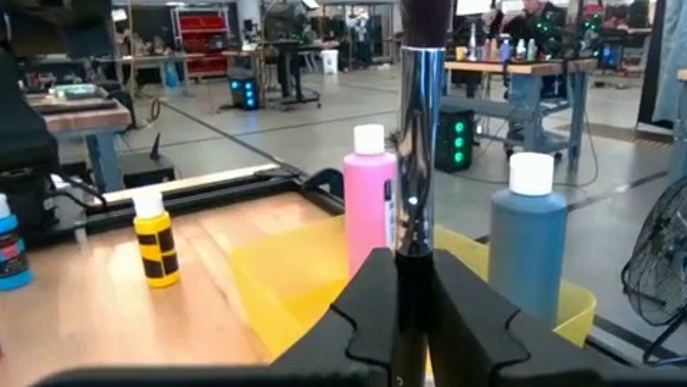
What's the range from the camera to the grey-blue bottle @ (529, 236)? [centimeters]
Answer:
Around 24.8 cm.
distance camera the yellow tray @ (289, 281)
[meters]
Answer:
Around 0.461 m.
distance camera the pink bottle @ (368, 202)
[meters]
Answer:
Around 0.400 m.
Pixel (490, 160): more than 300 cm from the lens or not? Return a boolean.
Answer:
True
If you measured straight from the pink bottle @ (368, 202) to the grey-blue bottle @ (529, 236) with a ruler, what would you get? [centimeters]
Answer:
Around 17.3 cm.
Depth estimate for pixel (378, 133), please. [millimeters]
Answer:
Around 391 mm.
